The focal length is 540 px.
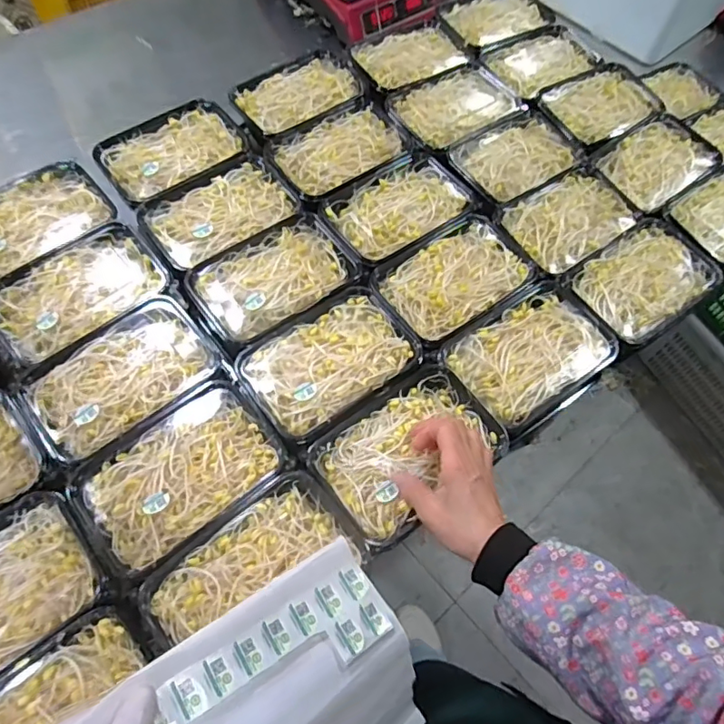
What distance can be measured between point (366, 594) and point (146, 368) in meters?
0.325

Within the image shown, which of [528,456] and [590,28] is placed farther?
[528,456]

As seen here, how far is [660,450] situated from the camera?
5.081 feet

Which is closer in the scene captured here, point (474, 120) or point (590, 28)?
point (474, 120)

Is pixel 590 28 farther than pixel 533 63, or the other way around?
pixel 590 28

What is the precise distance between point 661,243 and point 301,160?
0.474 m

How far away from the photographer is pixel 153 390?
544mm

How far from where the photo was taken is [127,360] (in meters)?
0.556

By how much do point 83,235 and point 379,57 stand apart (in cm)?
51.3

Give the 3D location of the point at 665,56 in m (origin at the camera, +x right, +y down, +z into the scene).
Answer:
(0.590, -0.592, 1.063)

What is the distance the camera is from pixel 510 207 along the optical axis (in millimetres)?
699

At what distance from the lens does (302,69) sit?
0.801 meters

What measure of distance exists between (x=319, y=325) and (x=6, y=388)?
0.317 m

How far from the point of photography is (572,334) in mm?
603

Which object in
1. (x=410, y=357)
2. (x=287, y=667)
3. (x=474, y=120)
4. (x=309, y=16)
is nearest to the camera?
(x=287, y=667)

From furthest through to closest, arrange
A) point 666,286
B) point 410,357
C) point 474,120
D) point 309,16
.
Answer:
point 309,16 > point 474,120 > point 666,286 > point 410,357

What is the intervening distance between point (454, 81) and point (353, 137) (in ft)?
0.665

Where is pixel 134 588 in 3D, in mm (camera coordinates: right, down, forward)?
(-195, 194, 453)

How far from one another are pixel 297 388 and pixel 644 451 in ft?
4.414

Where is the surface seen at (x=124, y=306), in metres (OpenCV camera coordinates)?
(-0.262, -0.061, 0.592)

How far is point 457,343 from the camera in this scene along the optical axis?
0.596 meters

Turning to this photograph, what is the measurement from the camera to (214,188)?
0.684 meters

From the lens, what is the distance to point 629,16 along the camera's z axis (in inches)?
41.45
